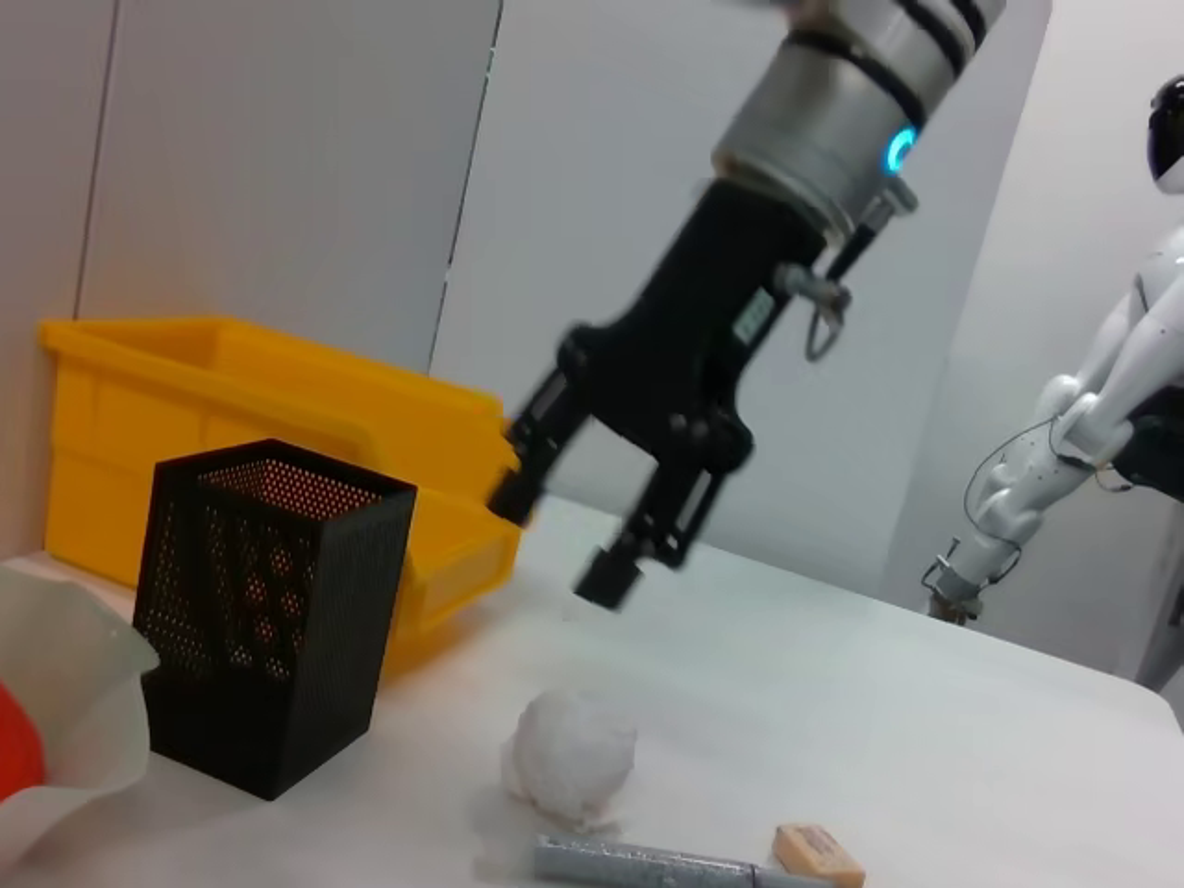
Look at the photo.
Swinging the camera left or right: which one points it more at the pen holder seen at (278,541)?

Left

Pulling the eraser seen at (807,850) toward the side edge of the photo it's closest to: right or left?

Right

